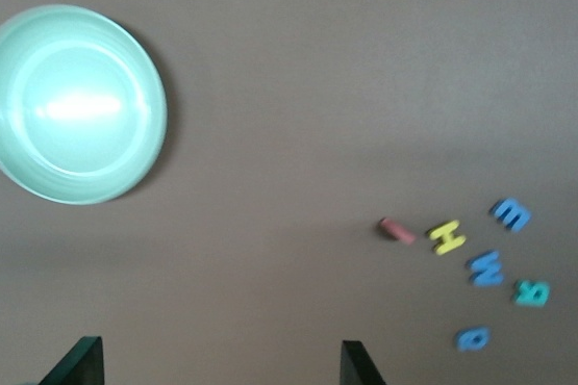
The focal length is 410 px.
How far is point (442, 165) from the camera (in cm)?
44.6
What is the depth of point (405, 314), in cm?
48.1
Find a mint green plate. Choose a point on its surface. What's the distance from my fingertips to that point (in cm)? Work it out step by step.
Where the fingertips would meet: at (222, 359), depth: about 16.4 cm
Mint green plate: at (70, 99), depth: about 43.3 cm
Ahead = object depth - fingertip depth = 43.3 - 16.4 = 26.9 cm
Right of the fingertips: about -18.1 cm
Down from the fingertips: about -17.9 cm
Straight-line distance = sqrt(ahead^2 + right^2 + down^2) = sqrt(26.9^2 + (-18.1)^2 + (-17.9)^2) = 37.0 cm
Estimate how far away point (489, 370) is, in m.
0.494
